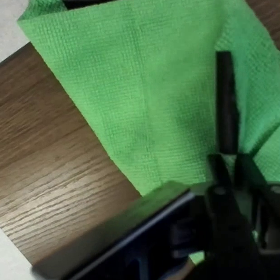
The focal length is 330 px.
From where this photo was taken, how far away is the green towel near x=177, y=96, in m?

0.186 metres

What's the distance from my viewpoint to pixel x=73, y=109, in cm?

22.1 centimetres

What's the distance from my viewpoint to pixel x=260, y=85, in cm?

16.1 centimetres

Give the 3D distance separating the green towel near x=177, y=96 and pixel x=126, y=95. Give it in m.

0.032 metres

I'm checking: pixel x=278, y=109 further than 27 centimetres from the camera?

nope

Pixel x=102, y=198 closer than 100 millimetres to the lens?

nope

